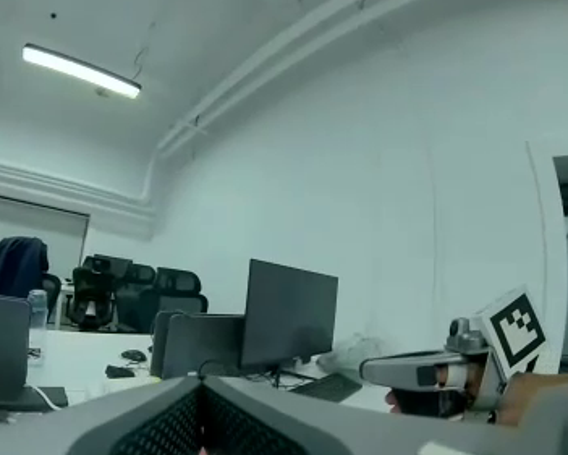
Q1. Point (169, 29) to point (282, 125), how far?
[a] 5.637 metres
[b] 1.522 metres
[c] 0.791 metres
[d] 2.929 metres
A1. b

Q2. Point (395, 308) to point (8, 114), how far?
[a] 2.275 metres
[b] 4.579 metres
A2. b

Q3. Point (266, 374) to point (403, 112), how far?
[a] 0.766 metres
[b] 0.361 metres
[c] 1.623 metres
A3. c

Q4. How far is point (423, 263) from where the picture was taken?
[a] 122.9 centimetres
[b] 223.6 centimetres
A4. a

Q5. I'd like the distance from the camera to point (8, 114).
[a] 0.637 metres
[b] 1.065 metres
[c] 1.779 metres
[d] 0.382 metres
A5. c

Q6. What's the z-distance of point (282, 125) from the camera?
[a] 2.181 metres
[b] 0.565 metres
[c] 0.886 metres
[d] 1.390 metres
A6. a

